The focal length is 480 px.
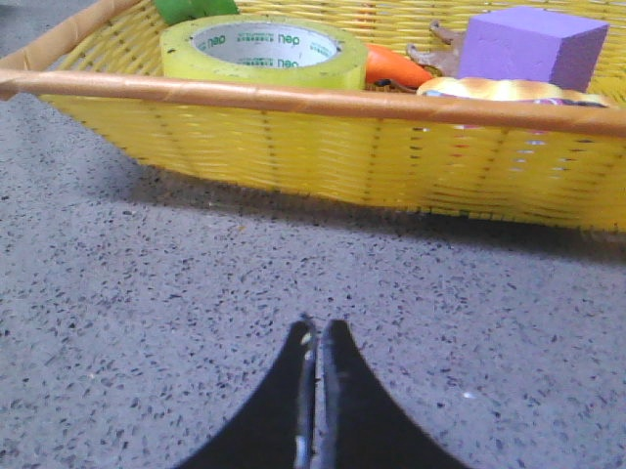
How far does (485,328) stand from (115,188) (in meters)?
0.19

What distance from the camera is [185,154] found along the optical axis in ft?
0.73

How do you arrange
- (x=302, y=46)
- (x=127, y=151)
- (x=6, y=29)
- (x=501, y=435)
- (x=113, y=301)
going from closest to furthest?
(x=501, y=435)
(x=113, y=301)
(x=127, y=151)
(x=302, y=46)
(x=6, y=29)

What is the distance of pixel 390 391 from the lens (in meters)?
0.16

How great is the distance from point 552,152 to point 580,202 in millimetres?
40

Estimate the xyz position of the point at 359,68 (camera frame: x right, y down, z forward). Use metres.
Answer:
(0.021, -0.078, 0.240)

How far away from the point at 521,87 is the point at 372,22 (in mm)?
191

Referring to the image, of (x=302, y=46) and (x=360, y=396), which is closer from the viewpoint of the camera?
(x=360, y=396)

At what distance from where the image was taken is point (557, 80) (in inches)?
11.06

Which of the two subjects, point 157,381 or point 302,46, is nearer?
point 157,381

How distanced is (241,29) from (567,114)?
201 mm

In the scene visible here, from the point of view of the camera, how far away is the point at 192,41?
9.78 inches

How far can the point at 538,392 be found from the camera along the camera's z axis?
0.16 meters

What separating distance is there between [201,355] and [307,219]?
0.290ft

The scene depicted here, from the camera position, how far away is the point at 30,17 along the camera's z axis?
18.95 inches

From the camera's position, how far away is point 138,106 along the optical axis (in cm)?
19.2

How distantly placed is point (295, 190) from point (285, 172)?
0.053ft

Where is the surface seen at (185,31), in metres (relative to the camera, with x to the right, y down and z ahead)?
(-0.070, -0.102, 0.256)

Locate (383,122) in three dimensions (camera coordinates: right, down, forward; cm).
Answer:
(2.5, -3.8, 17.8)

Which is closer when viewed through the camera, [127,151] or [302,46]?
[127,151]

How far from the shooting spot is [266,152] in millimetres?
208

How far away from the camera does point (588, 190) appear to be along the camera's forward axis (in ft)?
0.64

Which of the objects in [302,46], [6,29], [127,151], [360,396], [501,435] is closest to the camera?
[360,396]
